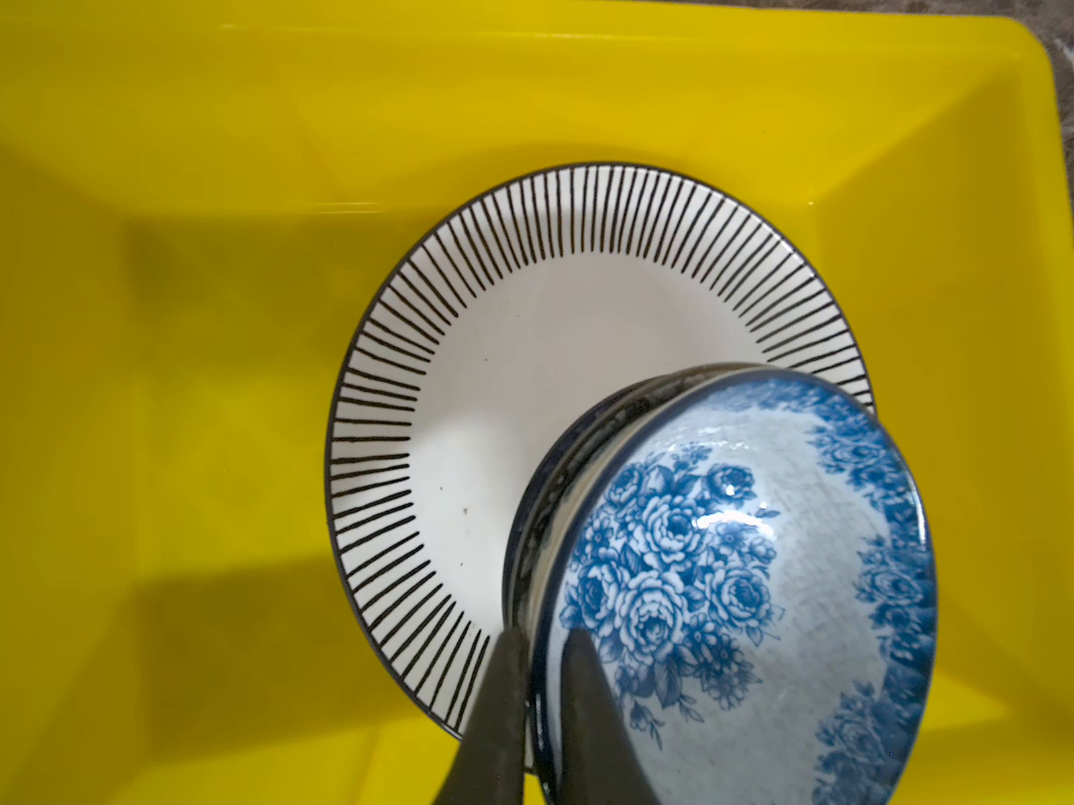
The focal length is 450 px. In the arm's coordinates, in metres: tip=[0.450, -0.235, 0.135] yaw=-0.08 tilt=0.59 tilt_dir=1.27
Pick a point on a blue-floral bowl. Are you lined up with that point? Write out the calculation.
Blue-floral bowl: at (739, 592)
Spot straight below the gripper: (506, 568)
Offset right in the picture: about 0.065 m
Offset up in the picture: about 0.002 m
Picture right, in the arm's axes = (cos(yaw), sin(yaw)) = (cos(-0.08), sin(-0.08)) = (0.997, -0.080)
Picture up, in the arm's axes = (-sin(yaw), cos(yaw)) = (0.080, 0.997)
Move = offset right * picture right + offset up * picture up = 0.065 * (0.997, -0.080) + 0.002 * (0.080, 0.997) = (0.065, -0.003) m
Goal = tip + move = (0.450, -0.235) + (0.065, -0.003) = (0.515, -0.238) m
Length of the move = sqrt(0.065^2 + (-0.003)^2) = 0.065 m
Lined up (within 0.02 m)? 0.065 >= 0.02, so no
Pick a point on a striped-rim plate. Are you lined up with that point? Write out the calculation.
Striped-rim plate: at (530, 334)
Spot straight below the gripper: (506, 568)
Offset right in the picture: about 0.009 m
Offset up in the picture: about 0.085 m
Picture right, in the arm's axes = (cos(yaw), sin(yaw)) = (cos(-0.08), sin(-0.08)) = (0.997, -0.080)
Picture up, in the arm's axes = (-sin(yaw), cos(yaw)) = (0.080, 0.997)
Move = offset right * picture right + offset up * picture up = 0.009 * (0.997, -0.080) + 0.085 * (0.080, 0.997) = (0.016, 0.084) m
Goal = tip + move = (0.450, -0.235) + (0.016, 0.084) = (0.466, -0.151) m
Length of the move = sqrt(0.016^2 + 0.084^2) = 0.086 m
Lined up (within 0.02 m)? 0.086 >= 0.02, so no
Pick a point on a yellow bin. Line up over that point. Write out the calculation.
Yellow bin: at (113, 280)
Spot straight below the gripper: (506, 568)
Offset right in the picture: about -0.160 m
Offset up in the picture: about 0.108 m
Picture right, in the arm's axes = (cos(yaw), sin(yaw)) = (cos(-0.08), sin(-0.08)) = (0.997, -0.080)
Picture up, in the arm's axes = (-sin(yaw), cos(yaw)) = (0.080, 0.997)
Move = offset right * picture right + offset up * picture up = -0.160 * (0.997, -0.080) + 0.108 * (0.080, 0.997) = (-0.151, 0.120) m
Goal = tip + move = (0.450, -0.235) + (-0.151, 0.120) = (0.299, -0.115) m
Length of the move = sqrt((-0.151)^2 + 0.120^2) = 0.193 m
Lined up already (within 0.02 m)? 0.193 >= 0.02, so no
